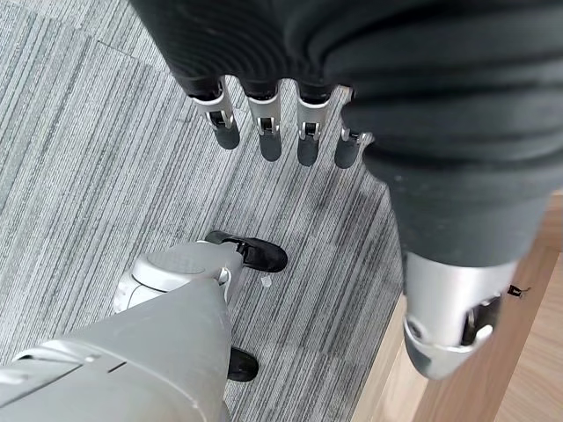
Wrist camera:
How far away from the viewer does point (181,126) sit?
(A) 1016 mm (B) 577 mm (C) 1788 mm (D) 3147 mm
(B)

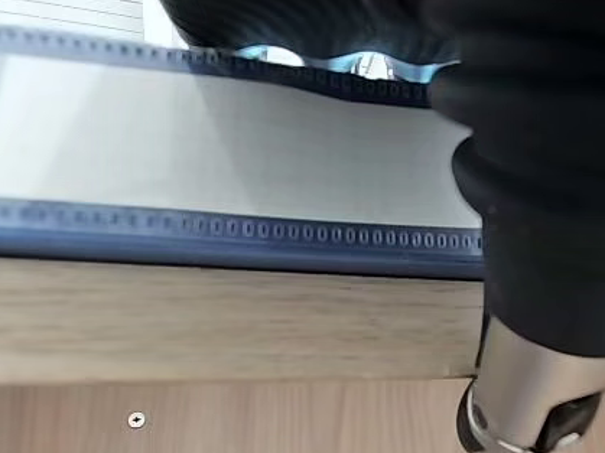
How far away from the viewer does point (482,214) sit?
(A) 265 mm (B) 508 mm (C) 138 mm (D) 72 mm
(D)

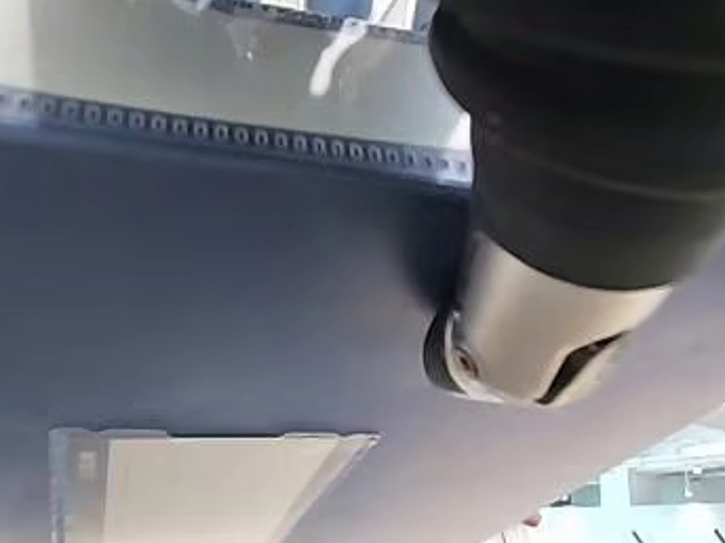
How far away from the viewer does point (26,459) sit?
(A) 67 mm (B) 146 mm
(B)

